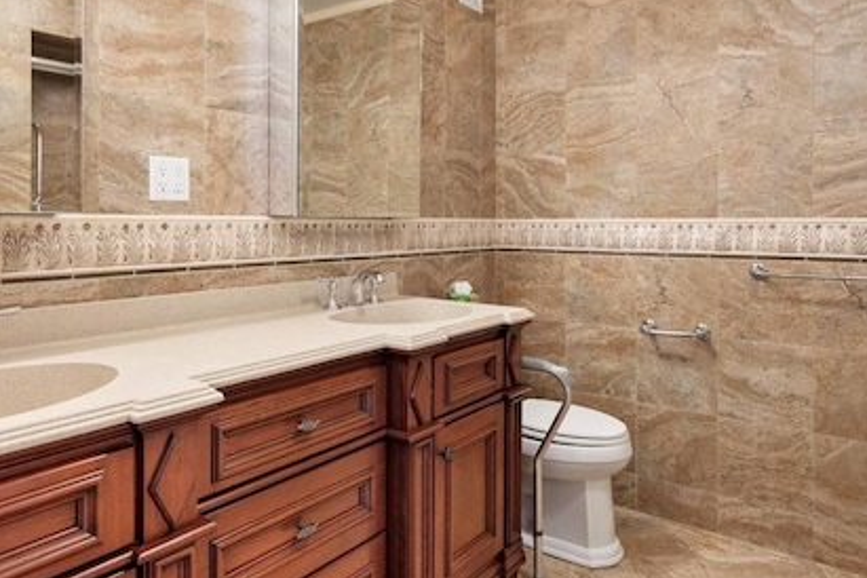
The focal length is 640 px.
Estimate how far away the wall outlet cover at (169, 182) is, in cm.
165.2
